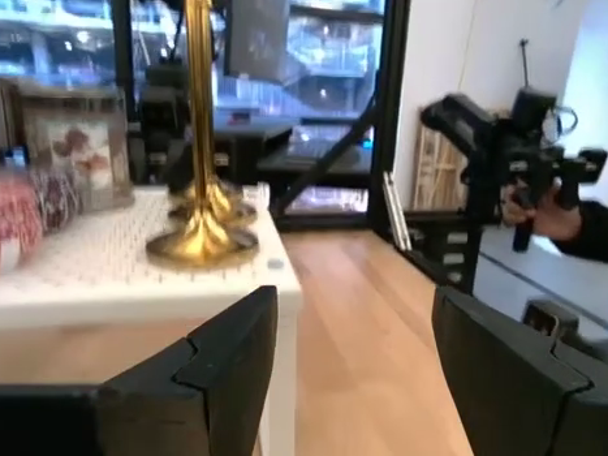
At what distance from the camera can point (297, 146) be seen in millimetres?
1236

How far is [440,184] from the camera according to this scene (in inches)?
145.96

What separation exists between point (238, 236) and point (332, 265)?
0.394 meters

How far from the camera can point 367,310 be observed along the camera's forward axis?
516 mm

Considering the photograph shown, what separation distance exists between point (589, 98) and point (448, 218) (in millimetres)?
3199

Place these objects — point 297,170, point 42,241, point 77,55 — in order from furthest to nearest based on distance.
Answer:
point 77,55
point 297,170
point 42,241

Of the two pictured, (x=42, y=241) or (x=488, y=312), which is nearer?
(x=488, y=312)

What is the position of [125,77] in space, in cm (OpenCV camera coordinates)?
(-48.8, -41.1, 116.2)

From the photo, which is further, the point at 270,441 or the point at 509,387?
the point at 270,441

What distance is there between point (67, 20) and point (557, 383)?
3.760 meters

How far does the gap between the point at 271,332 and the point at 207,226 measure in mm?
170

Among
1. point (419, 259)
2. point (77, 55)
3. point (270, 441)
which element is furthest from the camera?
point (77, 55)

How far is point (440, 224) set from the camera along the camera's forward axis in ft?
2.798

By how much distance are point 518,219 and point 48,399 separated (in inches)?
29.94

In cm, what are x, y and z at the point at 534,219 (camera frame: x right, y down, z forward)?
(38.5, -1.4, 69.0)

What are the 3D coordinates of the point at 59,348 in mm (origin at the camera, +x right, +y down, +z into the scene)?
(-238, 117, 411)

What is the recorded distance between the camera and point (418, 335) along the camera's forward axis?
0.466 metres

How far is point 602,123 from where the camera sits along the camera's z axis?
323.2cm

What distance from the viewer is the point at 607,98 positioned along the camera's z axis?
3179mm

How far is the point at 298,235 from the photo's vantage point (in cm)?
77.5

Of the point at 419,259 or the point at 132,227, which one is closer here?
the point at 132,227

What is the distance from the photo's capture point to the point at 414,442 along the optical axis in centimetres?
32.2

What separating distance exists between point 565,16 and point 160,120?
3.771 metres
